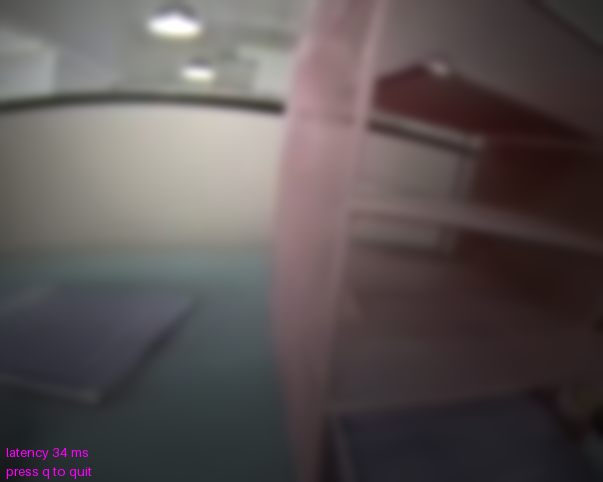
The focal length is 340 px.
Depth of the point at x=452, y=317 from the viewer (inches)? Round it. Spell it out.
nine inches
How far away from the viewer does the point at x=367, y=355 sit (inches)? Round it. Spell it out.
six inches
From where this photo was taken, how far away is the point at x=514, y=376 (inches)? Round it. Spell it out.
six inches
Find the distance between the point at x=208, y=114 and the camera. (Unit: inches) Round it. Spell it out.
twenty-four inches
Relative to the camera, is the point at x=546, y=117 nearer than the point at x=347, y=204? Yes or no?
no
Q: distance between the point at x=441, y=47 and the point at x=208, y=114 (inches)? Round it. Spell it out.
twenty inches
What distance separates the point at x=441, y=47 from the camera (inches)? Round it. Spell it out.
six inches
